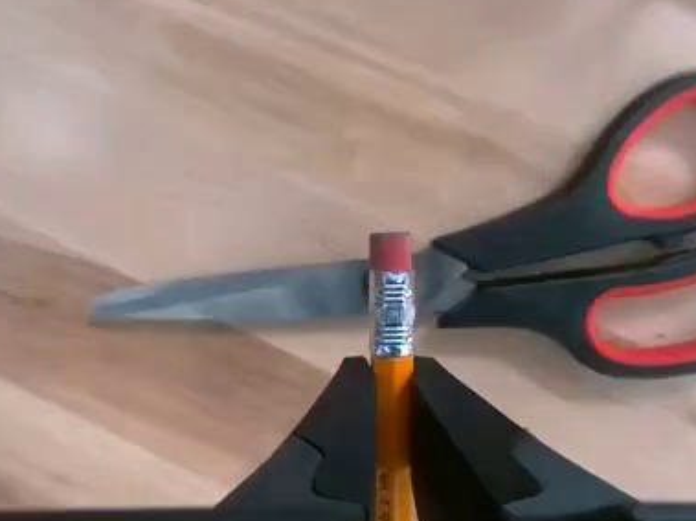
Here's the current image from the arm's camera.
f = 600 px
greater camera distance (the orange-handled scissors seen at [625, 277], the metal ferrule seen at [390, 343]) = The orange-handled scissors
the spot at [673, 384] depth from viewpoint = 0.158 m
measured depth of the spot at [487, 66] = 0.154 m
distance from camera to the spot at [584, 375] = 0.158 m
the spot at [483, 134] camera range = 0.155 m
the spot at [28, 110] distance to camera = 0.158 m
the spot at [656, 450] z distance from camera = 0.159 m
